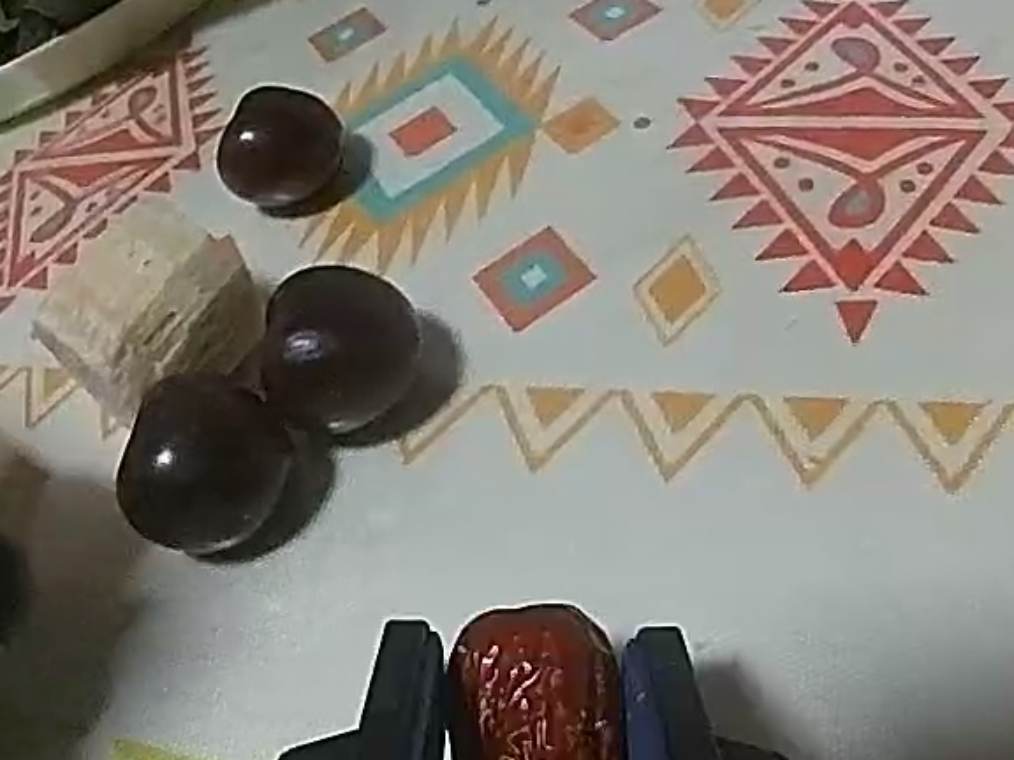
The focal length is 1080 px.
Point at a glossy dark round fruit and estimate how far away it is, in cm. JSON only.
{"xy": [335, 331], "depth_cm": 16.4}
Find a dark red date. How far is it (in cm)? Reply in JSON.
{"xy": [539, 697], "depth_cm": 11.4}
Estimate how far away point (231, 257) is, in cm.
17.8
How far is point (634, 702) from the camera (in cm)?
10.7
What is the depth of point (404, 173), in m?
0.222
